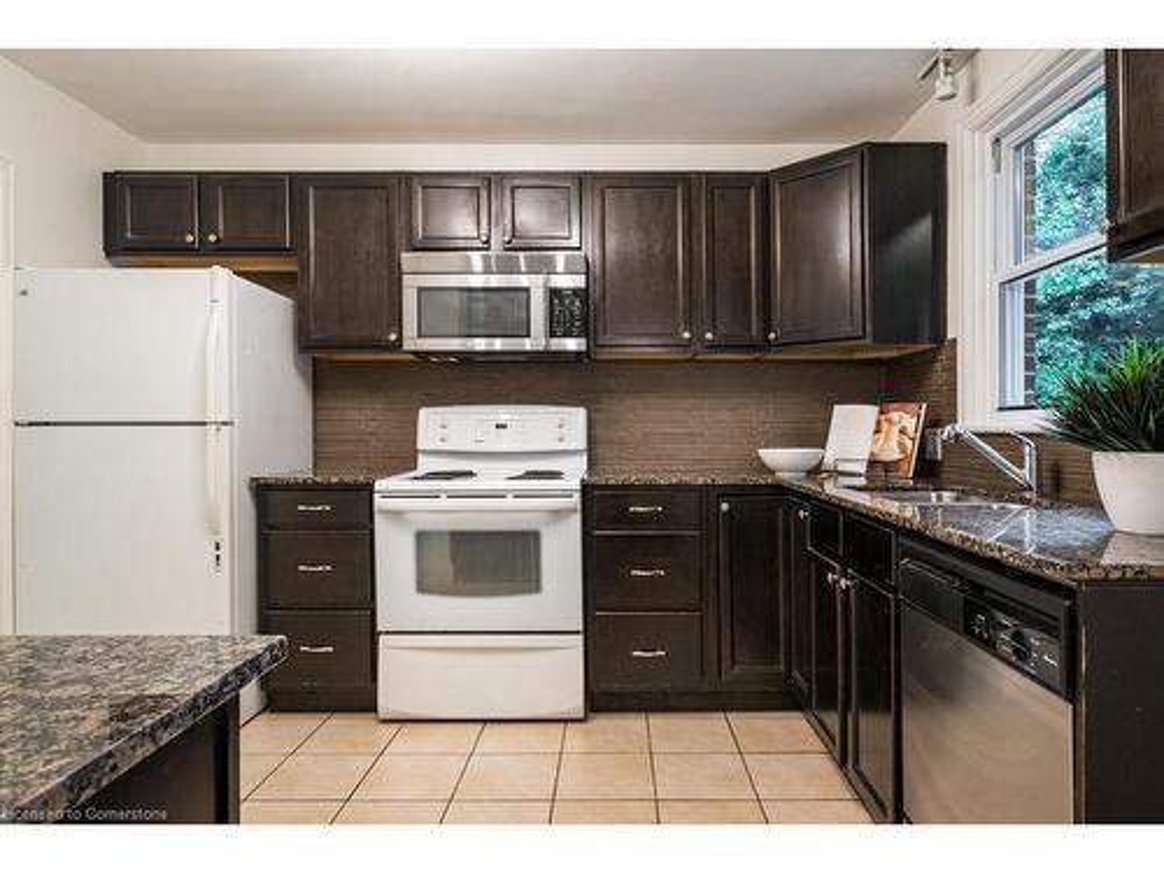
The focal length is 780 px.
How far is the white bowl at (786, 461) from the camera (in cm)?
333.2
